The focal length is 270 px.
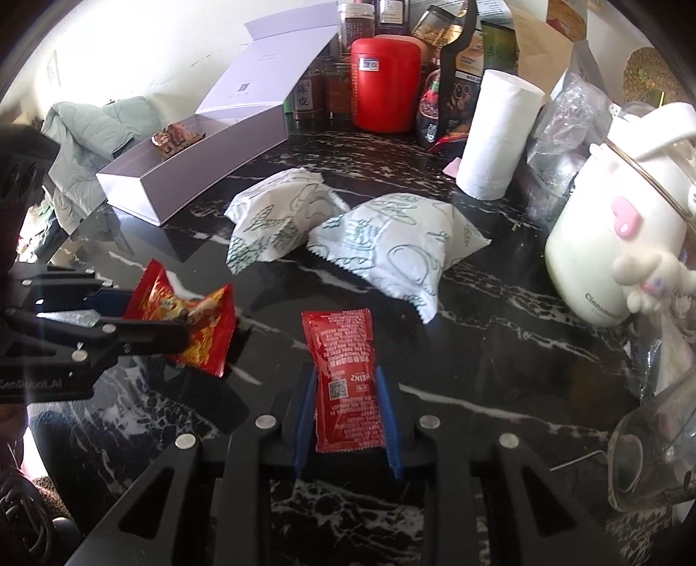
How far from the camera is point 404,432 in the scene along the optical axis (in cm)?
7.5

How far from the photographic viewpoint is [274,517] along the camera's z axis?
9.1cm

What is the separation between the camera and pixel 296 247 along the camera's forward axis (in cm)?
17.9

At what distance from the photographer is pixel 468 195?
239 mm

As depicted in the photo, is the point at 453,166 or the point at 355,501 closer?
the point at 355,501

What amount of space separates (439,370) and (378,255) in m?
0.070

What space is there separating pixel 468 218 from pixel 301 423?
216 millimetres

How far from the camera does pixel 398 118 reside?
0.320 m

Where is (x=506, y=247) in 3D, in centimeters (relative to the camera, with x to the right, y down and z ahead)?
(13.6, -4.5, 19.2)

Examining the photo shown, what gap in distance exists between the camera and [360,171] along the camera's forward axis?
26.3 centimetres

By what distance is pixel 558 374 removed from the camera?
0.126 m

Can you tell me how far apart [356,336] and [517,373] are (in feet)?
0.324

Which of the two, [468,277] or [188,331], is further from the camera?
[468,277]

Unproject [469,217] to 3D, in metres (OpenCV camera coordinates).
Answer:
(0.112, -0.076, 0.215)

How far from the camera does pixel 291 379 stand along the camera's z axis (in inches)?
5.26

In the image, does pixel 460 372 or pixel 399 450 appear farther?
pixel 460 372

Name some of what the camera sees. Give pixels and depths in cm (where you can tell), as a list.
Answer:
- red canister (384, 83): 27.4 cm
- glass (653, 457)
- red ketchup packet (344, 344): 13.4 cm
- paper roll (496, 135): 17.2 cm
- green jacket (92, 144)
- white character jar (609, 244)

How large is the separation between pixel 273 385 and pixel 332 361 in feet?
0.114
